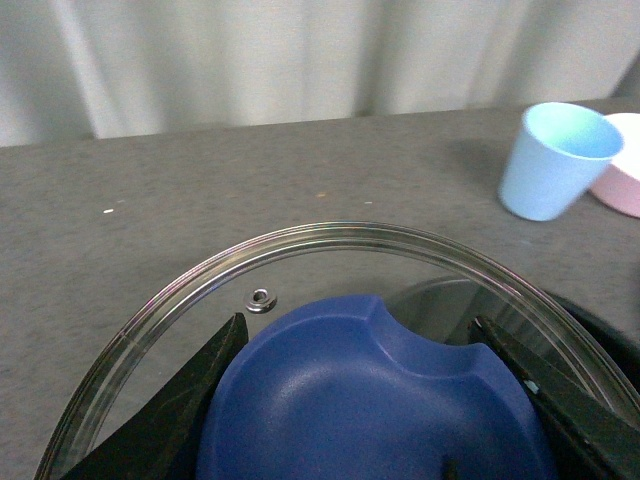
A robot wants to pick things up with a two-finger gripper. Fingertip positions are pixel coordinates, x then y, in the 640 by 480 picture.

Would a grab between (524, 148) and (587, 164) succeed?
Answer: No

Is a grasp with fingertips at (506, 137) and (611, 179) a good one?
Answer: Yes

